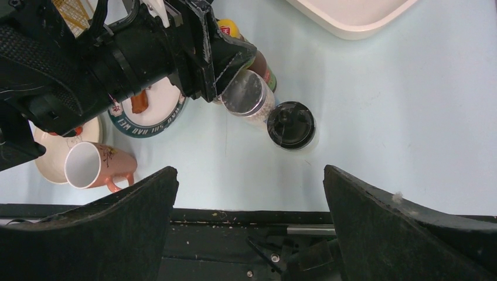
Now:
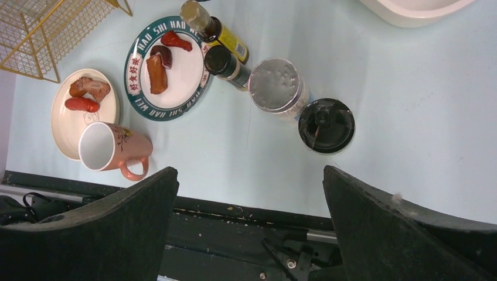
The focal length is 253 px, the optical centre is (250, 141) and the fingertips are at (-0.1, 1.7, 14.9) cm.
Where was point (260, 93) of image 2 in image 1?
[230, 100]
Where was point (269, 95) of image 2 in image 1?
[238, 101]
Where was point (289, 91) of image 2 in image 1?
[254, 95]
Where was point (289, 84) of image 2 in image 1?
[254, 90]
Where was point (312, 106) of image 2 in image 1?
[277, 109]
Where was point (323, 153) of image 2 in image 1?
[290, 148]
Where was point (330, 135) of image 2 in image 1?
[294, 132]
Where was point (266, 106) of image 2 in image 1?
[237, 110]
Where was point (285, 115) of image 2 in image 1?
[255, 118]
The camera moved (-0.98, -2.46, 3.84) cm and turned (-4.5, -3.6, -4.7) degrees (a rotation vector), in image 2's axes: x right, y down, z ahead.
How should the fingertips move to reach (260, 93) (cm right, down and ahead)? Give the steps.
In image 1: (230, 100)
Lens distortion: small
Without the rotation = (230, 100) rotated by (4.5, 3.6, 4.7) degrees = (250, 79)
Disparity in y = 79 − 93 = -14 px
Pixels from centre = 79 − 141 = -62 px
Depth = (focal length × move down − pixels from centre × move ahead) ÷ disparity = (253 × (-2.46) − (-62) × 3.84) ÷ (-14) = (-622.38 − (-238.08)) ÷ (-14) = -384.3 ÷ (-14) = 27.4 cm
Right of the camera = (x − centre x) × depth ÷ focal length = (260 − 250) × 27.4 ÷ 253 = 1.1 cm
Down from the camera = (y − centre y) × depth ÷ focal length = (93 − 141) × 27.4 ÷ 253 = -5.2 cm
Offset = (right, down, depth) − fingertips = (1.1, -5.2, 27.4) − (-0.1, 1.7, 14.9) = (1.2, -6.9, 12.5) cm
If I closed now, would that point be between the fingertips? no
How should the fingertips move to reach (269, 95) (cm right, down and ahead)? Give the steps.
In image 1: (238, 101)
Lens distortion: small
Without the rotation = (238, 101) rotated by (4.5, 3.6, 4.7) degrees = (258, 80)
Disparity in y = 80 − 95 = -15 px
Pixels from centre = 80 − 141 = -61 px
Depth = (focal length × move down − pixels from centre × move ahead) ÷ disparity = (253 × (-2.46) − (-61) × 3.84) ÷ (-15) = (-622.38 − (-234.24)) ÷ (-15) = -388.14 ÷ (-15) = 25.9 cm
Right of the camera = (x − centre x) × depth ÷ focal length = (269 − 250) × 25.9 ÷ 253 = 1.9 cm
Down from the camera = (y − centre y) × depth ÷ focal length = (95 − 141) × 25.9 ÷ 253 = -4.7 cm
Offset = (right, down, depth) − fingertips = (1.9, -4.7, 25.9) − (-0.1, 1.7, 14.9) = (2.0, -6.4, 11.0) cm
If I closed now, would that point be between the fingertips? no
